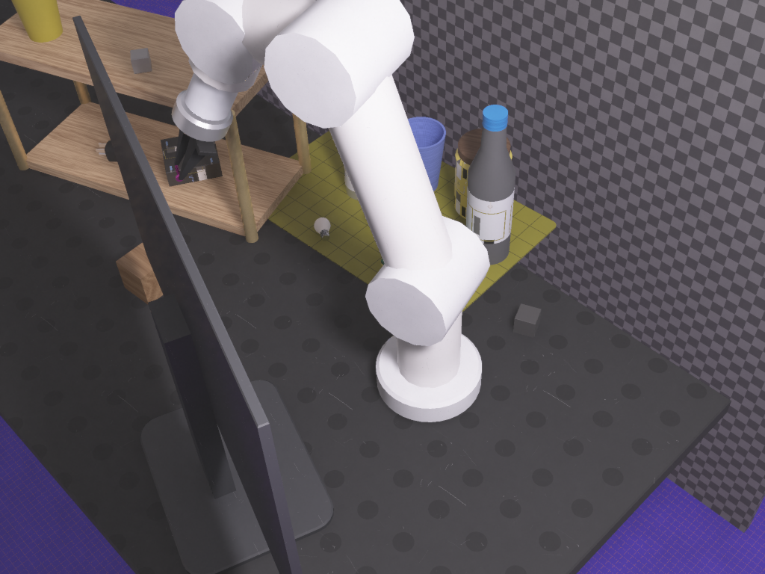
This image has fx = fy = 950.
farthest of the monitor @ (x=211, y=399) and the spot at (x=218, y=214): spot at (x=218, y=214)
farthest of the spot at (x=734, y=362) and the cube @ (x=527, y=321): spot at (x=734, y=362)
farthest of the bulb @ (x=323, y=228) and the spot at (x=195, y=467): bulb @ (x=323, y=228)
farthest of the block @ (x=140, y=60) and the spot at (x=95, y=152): spot at (x=95, y=152)
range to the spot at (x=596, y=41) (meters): 1.45
